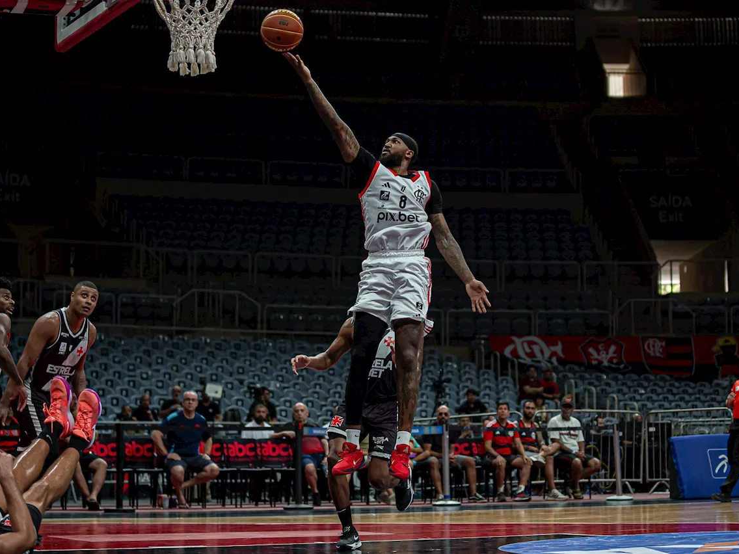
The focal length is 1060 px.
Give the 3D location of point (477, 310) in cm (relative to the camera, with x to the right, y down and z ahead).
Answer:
(66, 21, 646)

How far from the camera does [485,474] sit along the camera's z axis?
16.0m

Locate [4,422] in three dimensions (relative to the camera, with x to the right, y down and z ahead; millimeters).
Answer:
(-3150, 1254, 9107)

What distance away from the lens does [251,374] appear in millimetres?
19801

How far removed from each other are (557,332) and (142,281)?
31.1 ft

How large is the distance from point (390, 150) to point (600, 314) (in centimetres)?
1918

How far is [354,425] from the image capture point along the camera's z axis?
20.9 feet

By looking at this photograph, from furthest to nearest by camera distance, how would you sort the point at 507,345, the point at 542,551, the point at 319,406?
the point at 507,345
the point at 319,406
the point at 542,551

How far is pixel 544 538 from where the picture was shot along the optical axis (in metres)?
7.42

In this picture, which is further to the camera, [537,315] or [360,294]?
[537,315]

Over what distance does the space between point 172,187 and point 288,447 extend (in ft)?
42.8

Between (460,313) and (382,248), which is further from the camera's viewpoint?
(460,313)

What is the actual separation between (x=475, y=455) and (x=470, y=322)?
829cm

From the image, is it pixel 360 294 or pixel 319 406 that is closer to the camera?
pixel 360 294

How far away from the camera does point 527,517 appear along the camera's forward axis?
1076 centimetres

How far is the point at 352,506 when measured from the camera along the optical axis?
1433 cm

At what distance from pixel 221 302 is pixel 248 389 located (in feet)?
14.4

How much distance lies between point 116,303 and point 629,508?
12030mm

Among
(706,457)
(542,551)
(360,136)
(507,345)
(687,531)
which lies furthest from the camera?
(360,136)

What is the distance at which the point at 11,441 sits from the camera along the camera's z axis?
13.7 meters

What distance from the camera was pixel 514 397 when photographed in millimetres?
20838

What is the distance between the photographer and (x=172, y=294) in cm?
2404

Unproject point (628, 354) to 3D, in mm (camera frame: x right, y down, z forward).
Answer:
(5873, 1751, 23958)
